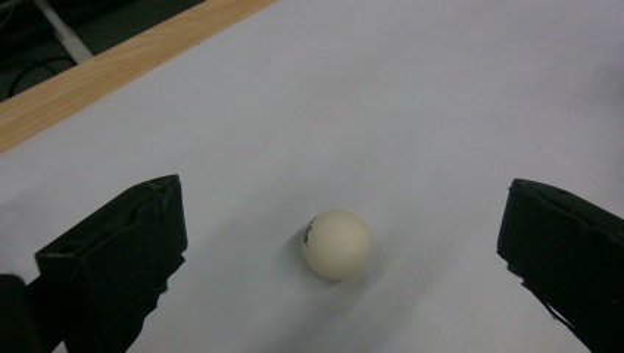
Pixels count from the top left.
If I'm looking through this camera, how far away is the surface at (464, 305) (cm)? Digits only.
18.4
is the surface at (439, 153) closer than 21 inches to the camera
yes
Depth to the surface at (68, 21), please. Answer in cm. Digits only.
132.3
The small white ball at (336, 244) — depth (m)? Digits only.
0.169
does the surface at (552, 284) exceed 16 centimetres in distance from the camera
no
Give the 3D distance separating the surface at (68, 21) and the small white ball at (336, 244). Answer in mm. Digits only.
1690
